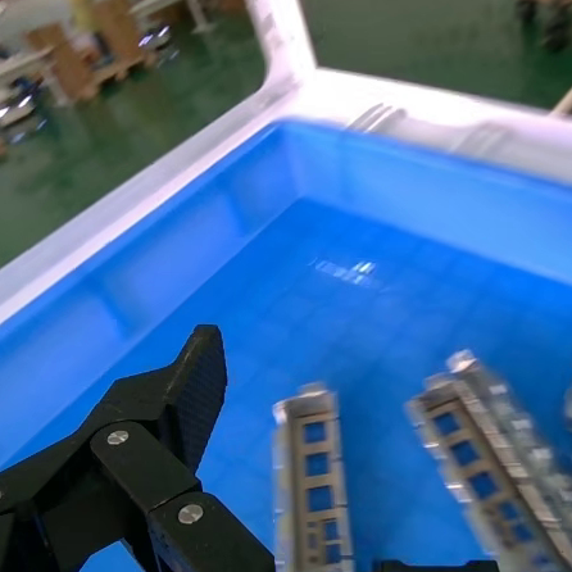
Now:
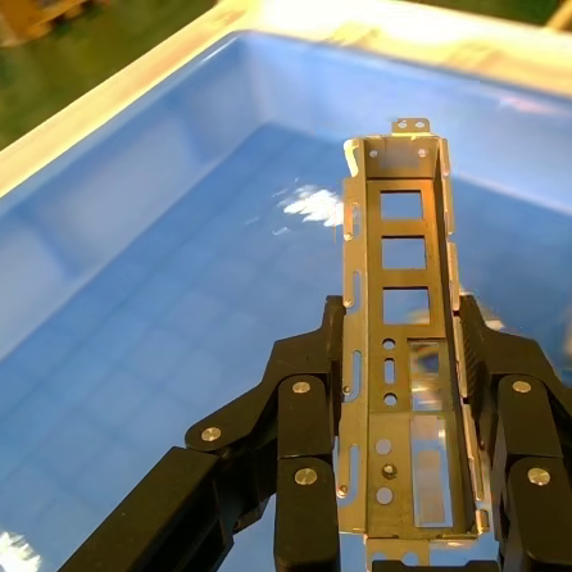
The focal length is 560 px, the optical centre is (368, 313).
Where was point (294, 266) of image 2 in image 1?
[324, 330]
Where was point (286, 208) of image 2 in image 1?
[320, 276]
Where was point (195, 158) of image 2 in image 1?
[241, 227]
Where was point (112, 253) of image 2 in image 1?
[162, 315]
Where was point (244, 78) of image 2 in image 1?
[283, 158]
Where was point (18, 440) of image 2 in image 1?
hidden
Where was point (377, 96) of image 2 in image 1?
[401, 178]
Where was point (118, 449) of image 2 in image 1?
hidden
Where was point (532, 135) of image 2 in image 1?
[540, 216]
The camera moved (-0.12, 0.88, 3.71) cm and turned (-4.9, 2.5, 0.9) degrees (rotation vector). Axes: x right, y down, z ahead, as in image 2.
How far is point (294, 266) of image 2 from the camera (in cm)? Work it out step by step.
In image 1: (324, 330)
Lens distortion: small
With the camera's turn undone = (324, 330) rotated by (4.9, -2.5, -0.9) degrees = (299, 283)
Shift in y = 283 - 266 = 17 px
Pixels from centre = 283 - 313 = -30 px
Depth = (focal length * move down - pixels from centre * move ahead) / shift = (560 * 0.88 - (-30) * 3.71) / 17 = (492.8 - (-111.3)) / 17 = 604.1 / 17 = 35.5 cm
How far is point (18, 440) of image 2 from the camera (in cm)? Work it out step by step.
In image 1: hidden, so can't triangulate
Estimated depth ≈ 28.9 cm
